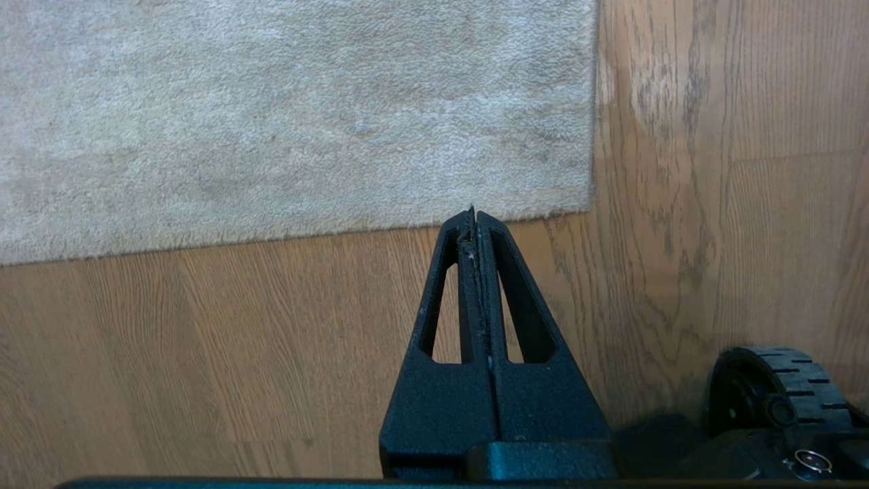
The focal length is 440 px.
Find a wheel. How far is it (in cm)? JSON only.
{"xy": [770, 389], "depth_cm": 45.5}
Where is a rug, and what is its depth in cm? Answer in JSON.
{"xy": [218, 121], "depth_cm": 47.4}
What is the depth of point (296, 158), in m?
0.48
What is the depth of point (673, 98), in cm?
45.7
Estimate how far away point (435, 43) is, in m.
0.44
